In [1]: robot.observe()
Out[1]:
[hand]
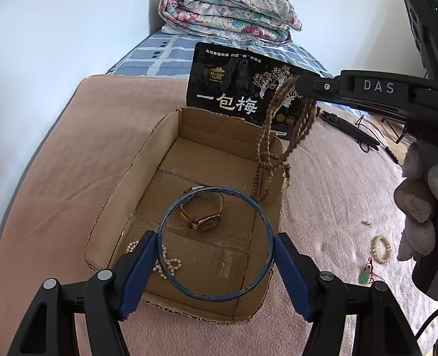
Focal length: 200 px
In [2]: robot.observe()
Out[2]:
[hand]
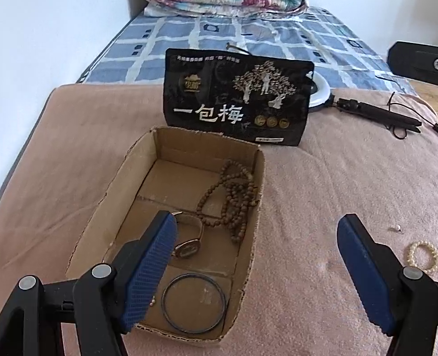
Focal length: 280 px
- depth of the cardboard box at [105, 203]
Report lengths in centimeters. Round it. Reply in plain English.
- From the lens, the cardboard box at [105, 203] is about 31 cm away.
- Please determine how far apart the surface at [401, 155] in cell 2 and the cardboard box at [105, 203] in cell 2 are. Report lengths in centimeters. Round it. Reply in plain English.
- The straight-line distance between the surface at [401, 155] in cell 2 and the cardboard box at [105, 203] in cell 2 is 52 cm.
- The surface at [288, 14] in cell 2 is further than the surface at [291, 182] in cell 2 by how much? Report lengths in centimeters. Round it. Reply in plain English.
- Subtracting the depth of the surface at [291, 182] in cell 2 from that of the surface at [288, 14] in cell 2 gives 60 cm.
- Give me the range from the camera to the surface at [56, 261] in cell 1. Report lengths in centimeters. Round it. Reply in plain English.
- The surface at [56, 261] in cell 1 sits 18 cm from the camera.
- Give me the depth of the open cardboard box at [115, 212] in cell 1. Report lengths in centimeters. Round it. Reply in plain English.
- The distance between the lens and the open cardboard box at [115, 212] in cell 1 is 20 cm.
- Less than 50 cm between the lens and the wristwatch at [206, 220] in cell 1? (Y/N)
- Y.
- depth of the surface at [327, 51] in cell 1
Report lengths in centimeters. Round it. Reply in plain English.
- Relative to the camera, the surface at [327, 51] in cell 1 sits at a depth of 129 cm.
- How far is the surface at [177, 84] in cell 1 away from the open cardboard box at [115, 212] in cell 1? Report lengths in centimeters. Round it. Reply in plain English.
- The distance of the surface at [177, 84] in cell 1 from the open cardboard box at [115, 212] in cell 1 is about 37 cm.
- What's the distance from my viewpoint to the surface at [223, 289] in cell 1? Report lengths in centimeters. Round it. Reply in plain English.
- The distance from the camera to the surface at [223, 289] in cell 1 is 21 cm.
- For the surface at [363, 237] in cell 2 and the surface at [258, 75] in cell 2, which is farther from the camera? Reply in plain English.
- In terms of distance to the camera, between the surface at [363, 237] in cell 2 and the surface at [258, 75] in cell 2 the larger belongs to the surface at [258, 75] in cell 2.
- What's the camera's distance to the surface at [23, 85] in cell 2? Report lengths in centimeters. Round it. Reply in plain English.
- The camera sees the surface at [23, 85] in cell 2 at a depth of 41 cm.
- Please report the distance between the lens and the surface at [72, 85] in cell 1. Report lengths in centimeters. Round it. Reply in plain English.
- The scene depth at the surface at [72, 85] in cell 1 is 36 cm.
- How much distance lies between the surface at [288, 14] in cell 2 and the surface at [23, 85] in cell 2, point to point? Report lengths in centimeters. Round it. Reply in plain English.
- The 3D distance between the surface at [288, 14] in cell 2 and the surface at [23, 85] in cell 2 comes to 106 cm.
